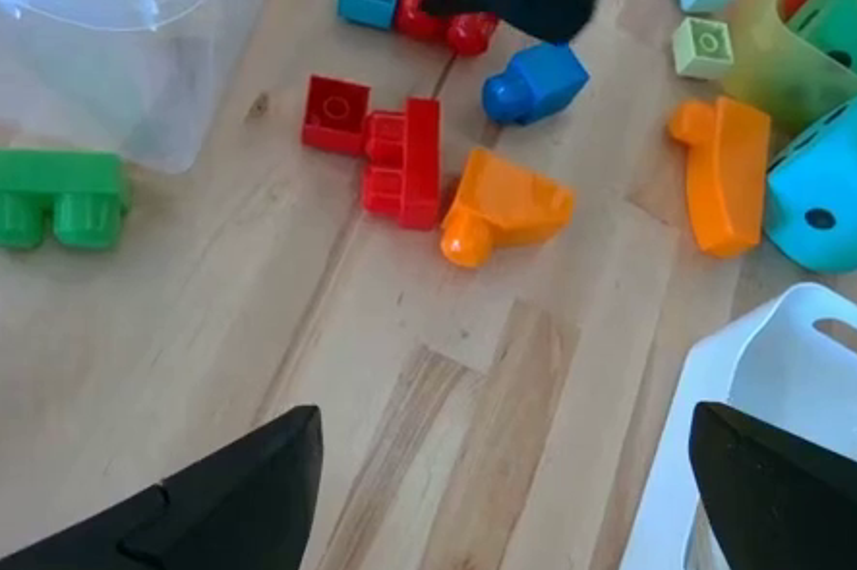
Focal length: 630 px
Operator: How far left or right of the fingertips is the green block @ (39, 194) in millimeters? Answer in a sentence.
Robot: The left/right gap between the gripper fingers and the green block @ (39, 194) measures 193 mm to the left.
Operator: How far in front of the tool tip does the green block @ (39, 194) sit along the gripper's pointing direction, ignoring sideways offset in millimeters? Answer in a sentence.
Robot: The forward distance from the fingertips along the tool axis to the green block @ (39, 194) is 178 mm.
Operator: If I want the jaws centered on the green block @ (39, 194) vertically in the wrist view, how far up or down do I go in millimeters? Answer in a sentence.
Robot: The up/down offset of the green block @ (39, 194) from the tool axis, in the gripper's own frame, is 14 mm up.
